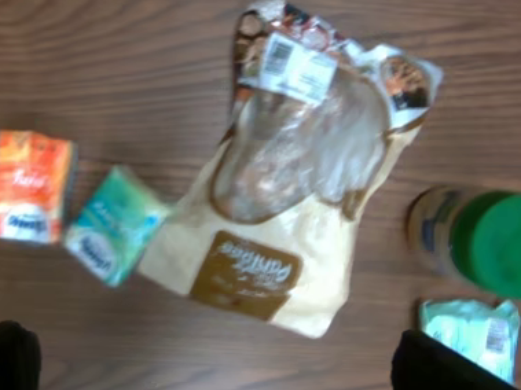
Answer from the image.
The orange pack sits 12in from the camera.
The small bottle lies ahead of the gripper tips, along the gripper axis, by 6in.
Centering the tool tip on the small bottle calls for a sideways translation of 7in to the right.
